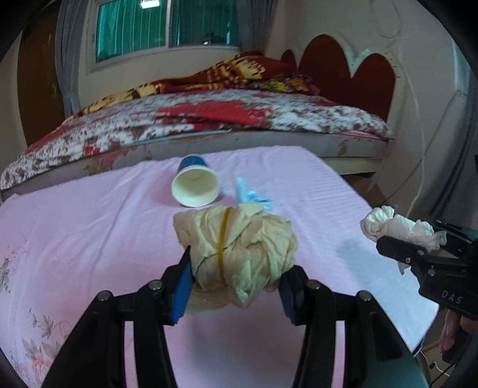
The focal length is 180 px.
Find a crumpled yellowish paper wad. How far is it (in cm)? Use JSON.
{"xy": [239, 245], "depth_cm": 8.9}
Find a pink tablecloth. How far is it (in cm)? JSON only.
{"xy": [90, 233], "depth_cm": 23.3}
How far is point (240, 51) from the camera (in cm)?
142.4
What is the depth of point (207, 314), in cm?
16.5
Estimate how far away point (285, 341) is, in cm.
14.1
